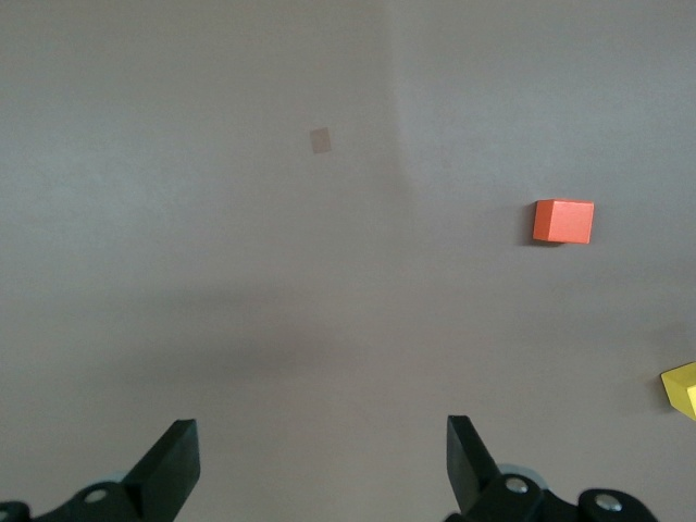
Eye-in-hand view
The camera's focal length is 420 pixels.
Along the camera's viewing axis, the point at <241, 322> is 22 inches out.
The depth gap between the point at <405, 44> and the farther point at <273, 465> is 3 inches.
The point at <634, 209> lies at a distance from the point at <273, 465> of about 23 inches.
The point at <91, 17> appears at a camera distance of 20 inches.
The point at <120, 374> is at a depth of 23 inches.
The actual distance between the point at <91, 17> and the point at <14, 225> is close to 11 inches.
